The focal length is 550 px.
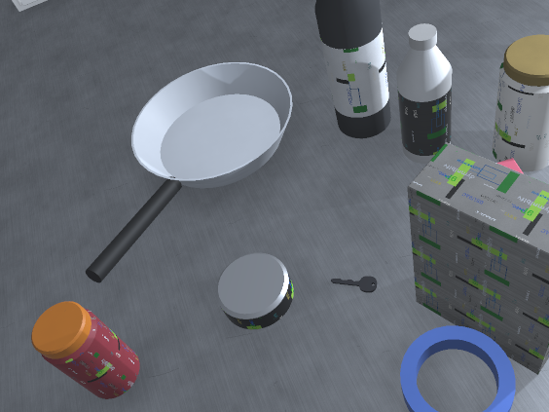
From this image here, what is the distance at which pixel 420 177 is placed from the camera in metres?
0.450

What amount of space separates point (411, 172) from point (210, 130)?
1.028 ft

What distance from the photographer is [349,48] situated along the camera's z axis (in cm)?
65.1

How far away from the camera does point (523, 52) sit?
1.904ft

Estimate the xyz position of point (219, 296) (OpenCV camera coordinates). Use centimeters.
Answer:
(-6.1, 10.1, 62.2)

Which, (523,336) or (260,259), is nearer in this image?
(523,336)

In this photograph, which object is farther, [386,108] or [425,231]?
[386,108]

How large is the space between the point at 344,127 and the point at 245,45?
0.983 feet

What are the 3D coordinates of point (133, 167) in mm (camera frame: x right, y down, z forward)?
(-210, -58, 841)

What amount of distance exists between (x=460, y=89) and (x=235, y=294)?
1.435ft

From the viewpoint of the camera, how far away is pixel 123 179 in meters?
0.830

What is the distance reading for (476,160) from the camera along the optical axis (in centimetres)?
44.7

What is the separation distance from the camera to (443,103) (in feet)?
2.098

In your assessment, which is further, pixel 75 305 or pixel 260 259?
pixel 260 259

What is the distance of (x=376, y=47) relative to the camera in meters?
0.663

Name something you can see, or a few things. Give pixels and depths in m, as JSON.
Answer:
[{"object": "jar", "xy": [532, 100], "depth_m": 0.576}, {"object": "bottle", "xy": [424, 95], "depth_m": 0.624}, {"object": "box", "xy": [500, 251], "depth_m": 0.420}]

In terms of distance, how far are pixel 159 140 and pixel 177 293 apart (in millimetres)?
273

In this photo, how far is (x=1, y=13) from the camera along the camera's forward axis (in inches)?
49.41
